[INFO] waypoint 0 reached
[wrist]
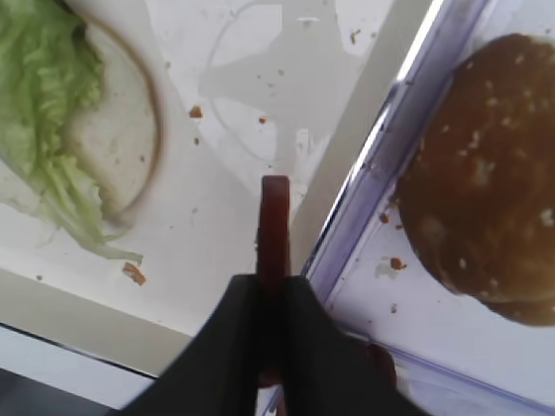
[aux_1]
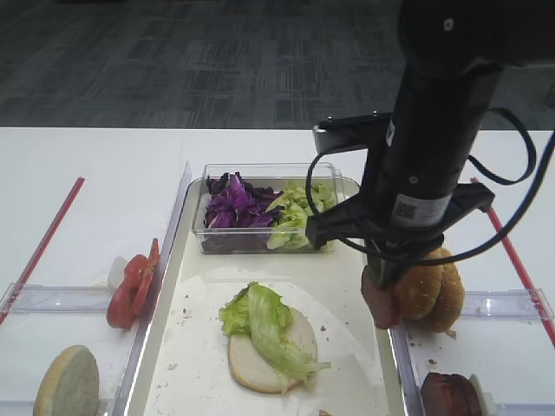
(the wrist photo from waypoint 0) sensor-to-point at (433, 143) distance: 6.1 in
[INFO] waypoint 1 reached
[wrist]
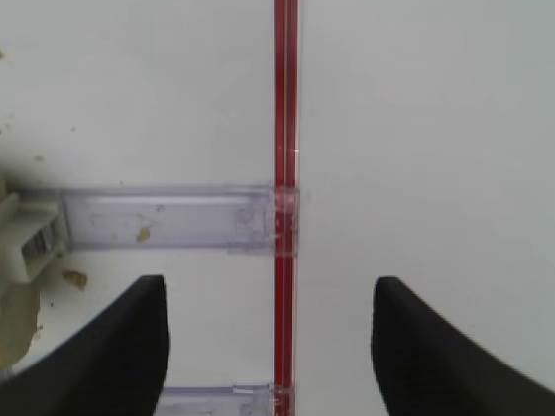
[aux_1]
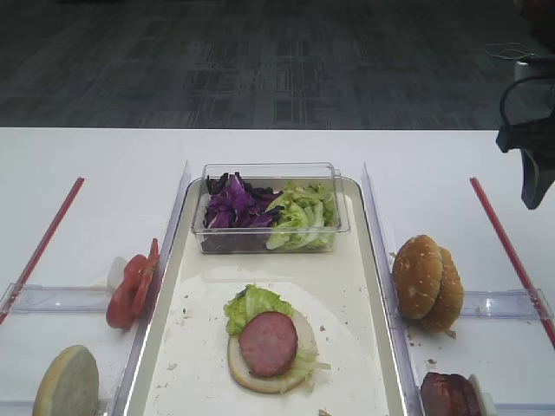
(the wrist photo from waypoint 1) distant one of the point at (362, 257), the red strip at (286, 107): the point at (362, 257)
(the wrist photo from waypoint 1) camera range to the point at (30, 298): 9.3 in
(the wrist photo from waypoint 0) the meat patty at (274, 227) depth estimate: 4.8 in
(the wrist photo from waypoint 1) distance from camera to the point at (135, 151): 9.1 in
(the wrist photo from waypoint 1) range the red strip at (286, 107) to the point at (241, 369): 6.2 in
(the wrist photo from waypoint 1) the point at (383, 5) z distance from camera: 8.1 in
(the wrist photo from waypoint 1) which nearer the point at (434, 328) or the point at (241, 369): the point at (434, 328)
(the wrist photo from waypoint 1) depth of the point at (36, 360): 11.1 in
